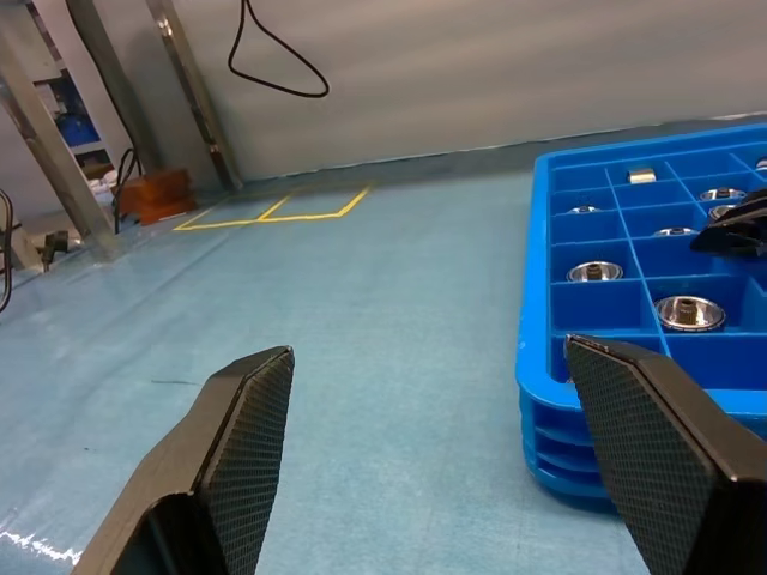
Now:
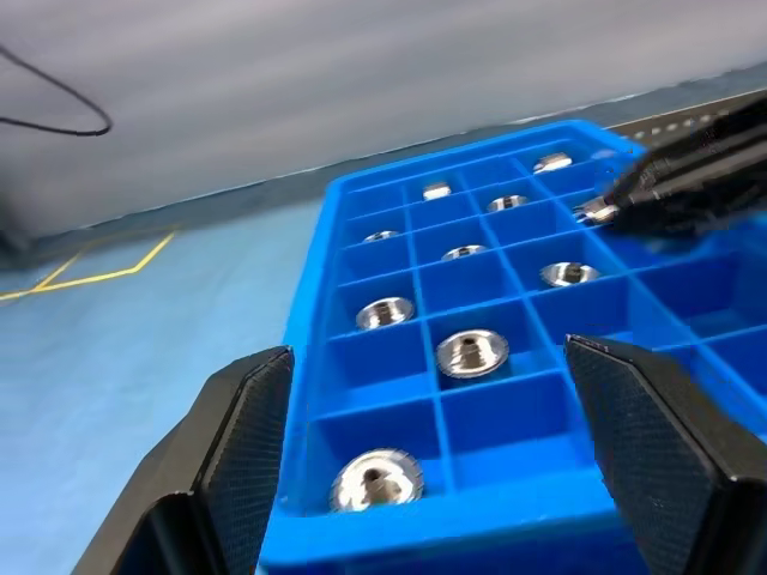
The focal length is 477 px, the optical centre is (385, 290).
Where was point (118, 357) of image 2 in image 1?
[339, 279]
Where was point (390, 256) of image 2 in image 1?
[601, 227]
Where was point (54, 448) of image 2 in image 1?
[302, 335]
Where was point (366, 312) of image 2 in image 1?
[578, 269]
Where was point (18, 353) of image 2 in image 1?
[256, 266]
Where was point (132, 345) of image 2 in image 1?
[350, 272]
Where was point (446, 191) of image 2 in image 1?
[653, 177]
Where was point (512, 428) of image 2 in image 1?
[725, 376]
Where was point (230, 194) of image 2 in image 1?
[417, 161]
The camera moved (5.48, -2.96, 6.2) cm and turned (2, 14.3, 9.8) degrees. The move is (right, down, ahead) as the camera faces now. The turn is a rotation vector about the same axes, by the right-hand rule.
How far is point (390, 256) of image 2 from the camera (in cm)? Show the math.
Same point in image 1: (601, 227)
Lens distortion: small
Without the rotation = (601, 227) rotated by (-2, -14.3, -9.8) degrees = (458, 224)
Disparity in x = 458 − 390 = 68 px
Pixels from centre = 458 − 385 = 73 px
Depth = (focal length × move right − pixels from centre × move ahead) / disparity = (477 × 5.48 − 73 × 6.2) / 68 = (2613.96 − 452.6) / 68 = 2161.36 / 68 = 31.8 cm
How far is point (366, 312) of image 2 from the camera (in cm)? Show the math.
Same point in image 1: (578, 269)
Lens distortion: small
Without the rotation = (578, 269) rotated by (-2, -14.3, -9.8) degrees = (446, 266)
Disparity in x = 446 − 366 = 80 px
Pixels from centre = 446 − 385 = 61 px
Depth = (focal length × move right − pixels from centre × move ahead) / disparity = (477 × 5.48 − 61 × 6.2) / 80 = (2613.96 − 378.2) / 80 = 2235.76 / 80 = 27.9 cm
